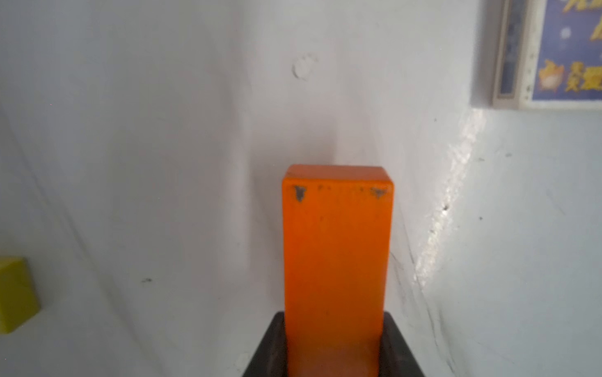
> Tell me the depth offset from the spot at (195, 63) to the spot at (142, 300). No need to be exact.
~35 mm
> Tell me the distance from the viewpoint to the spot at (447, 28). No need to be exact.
~94 mm
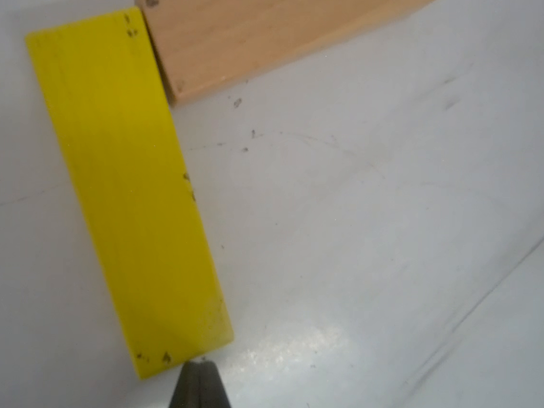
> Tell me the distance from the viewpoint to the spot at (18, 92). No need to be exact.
~75 mm
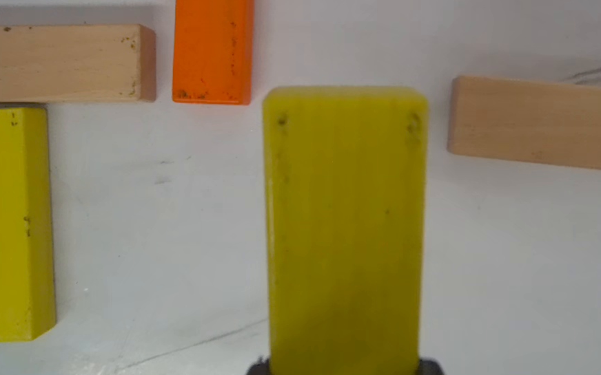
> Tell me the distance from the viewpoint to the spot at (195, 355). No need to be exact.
~209 mm
